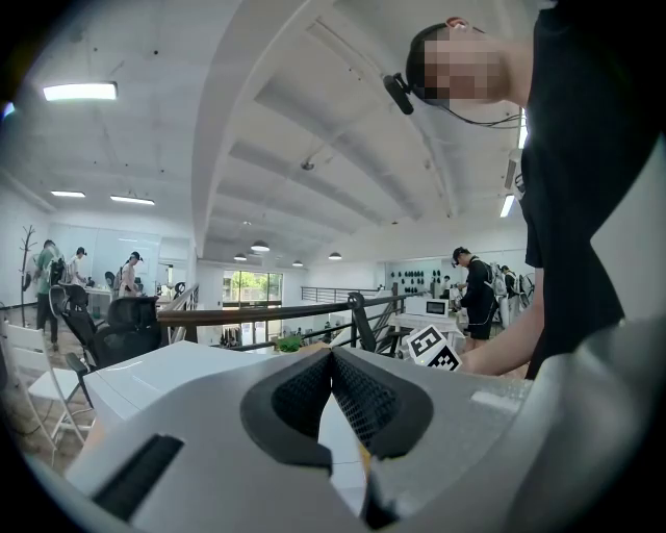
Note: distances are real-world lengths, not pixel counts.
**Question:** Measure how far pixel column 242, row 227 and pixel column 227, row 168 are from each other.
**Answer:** Just about 295.6 centimetres.

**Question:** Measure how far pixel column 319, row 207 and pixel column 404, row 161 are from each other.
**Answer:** Just about 282.7 centimetres.

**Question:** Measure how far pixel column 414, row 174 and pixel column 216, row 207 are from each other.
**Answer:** Just about 549.6 centimetres.

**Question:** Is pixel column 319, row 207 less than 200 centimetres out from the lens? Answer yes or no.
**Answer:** No

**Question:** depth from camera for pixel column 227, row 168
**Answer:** It's 271.3 centimetres away.

